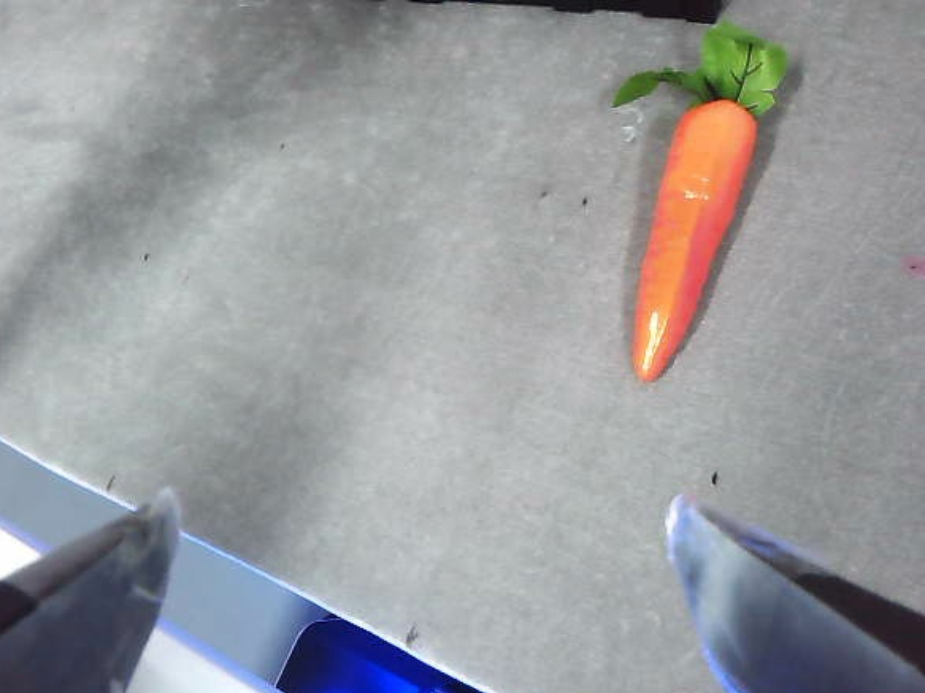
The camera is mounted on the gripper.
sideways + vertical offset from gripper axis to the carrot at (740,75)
15.5 cm to the right, 8.4 cm up
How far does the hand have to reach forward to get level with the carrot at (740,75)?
27.3 cm
